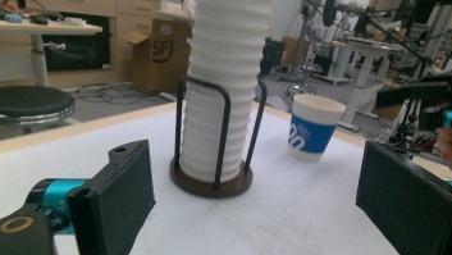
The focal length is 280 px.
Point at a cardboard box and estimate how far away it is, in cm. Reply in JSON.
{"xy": [161, 48], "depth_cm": 244.7}
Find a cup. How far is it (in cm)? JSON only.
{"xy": [318, 112], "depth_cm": 40.2}
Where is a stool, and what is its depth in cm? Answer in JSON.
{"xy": [26, 105], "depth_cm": 97.4}
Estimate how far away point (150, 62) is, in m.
2.438
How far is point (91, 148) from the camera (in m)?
0.379
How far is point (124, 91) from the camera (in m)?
2.562
